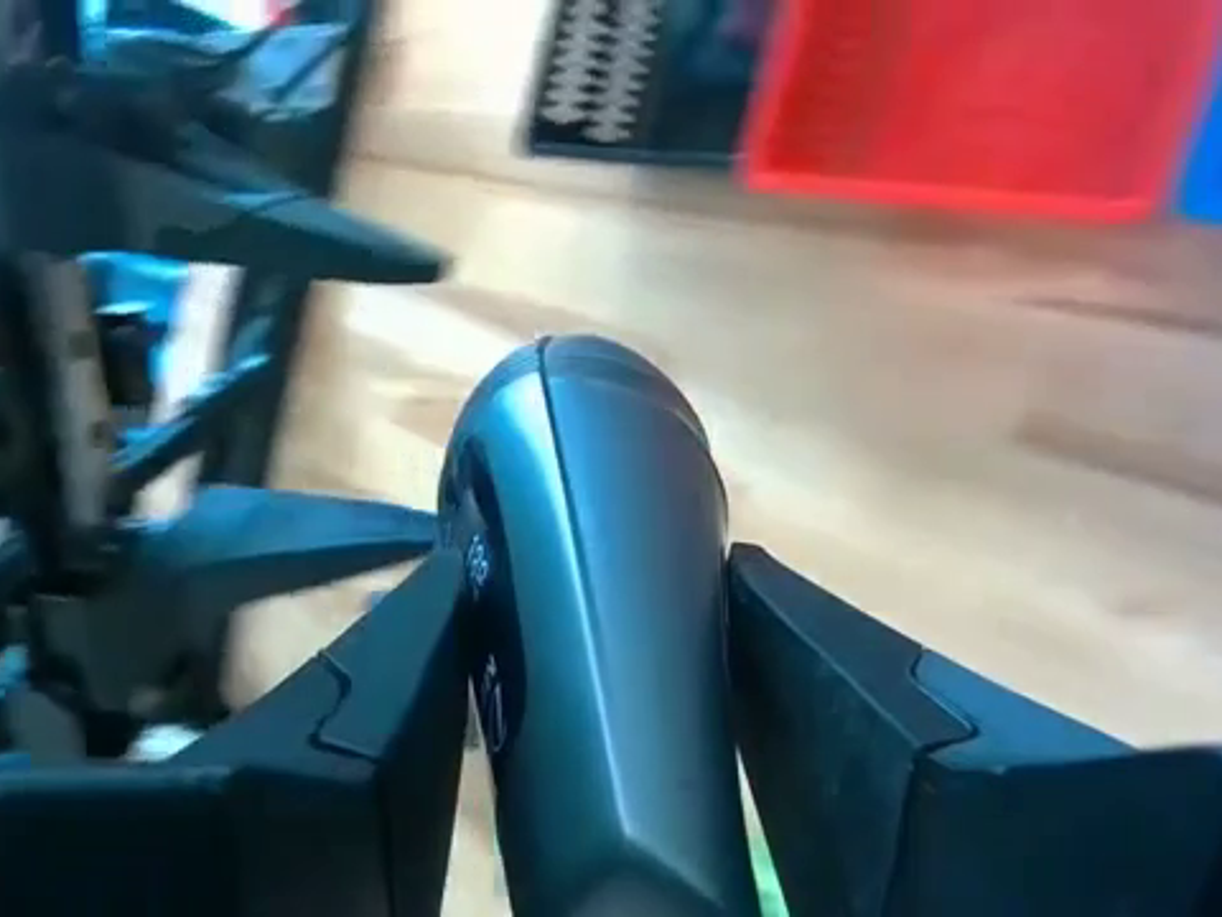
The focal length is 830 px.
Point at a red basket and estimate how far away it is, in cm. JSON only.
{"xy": [983, 105], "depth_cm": 26.6}
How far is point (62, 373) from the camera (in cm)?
17.3
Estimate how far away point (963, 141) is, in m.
0.270
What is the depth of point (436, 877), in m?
0.080
